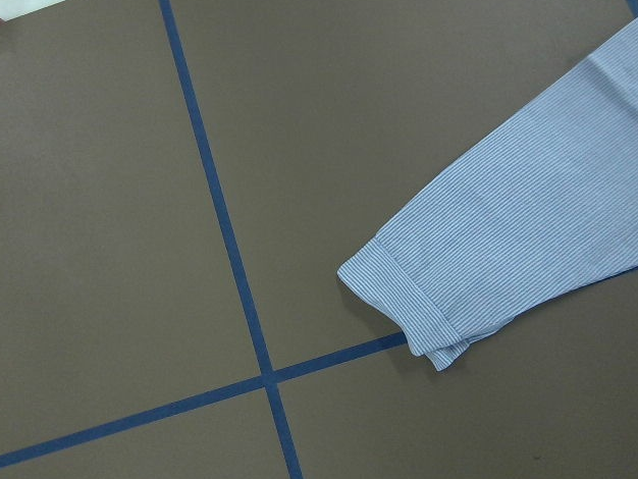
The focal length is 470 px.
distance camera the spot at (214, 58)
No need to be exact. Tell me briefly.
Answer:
In this image, the depth of the spot at (214, 58) is roughly 44 cm.
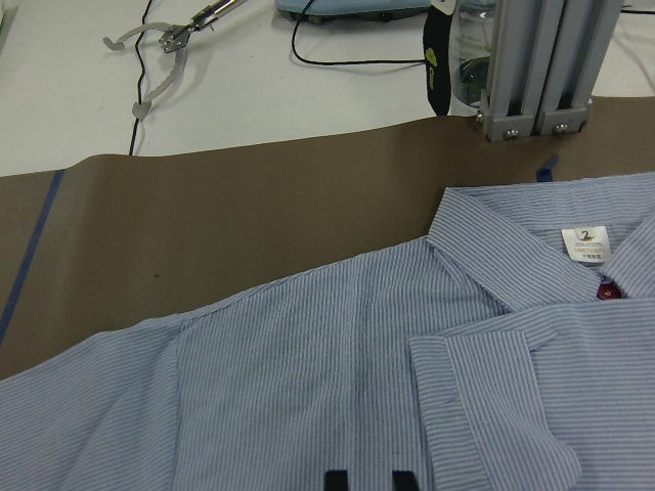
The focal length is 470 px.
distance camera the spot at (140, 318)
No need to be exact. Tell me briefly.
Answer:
In this image, the depth of the spot at (140, 318) is roughly 33 cm.
